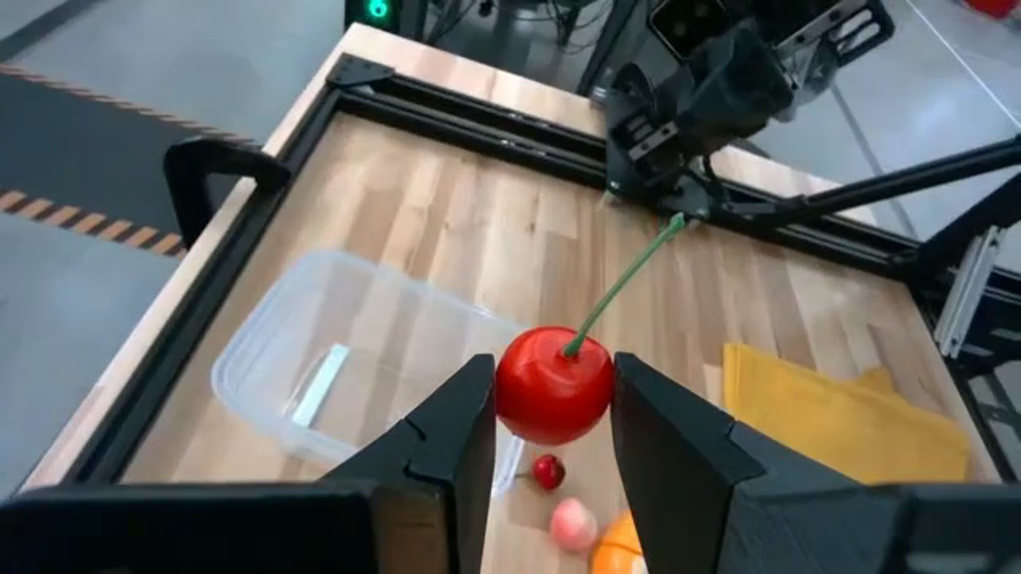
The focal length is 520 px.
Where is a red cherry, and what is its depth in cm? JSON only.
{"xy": [555, 385], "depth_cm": 9.6}
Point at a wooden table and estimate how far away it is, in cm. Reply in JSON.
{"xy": [477, 224], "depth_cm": 51.1}
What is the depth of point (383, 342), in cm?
40.2
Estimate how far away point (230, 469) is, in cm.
32.0
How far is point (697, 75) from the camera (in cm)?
44.0
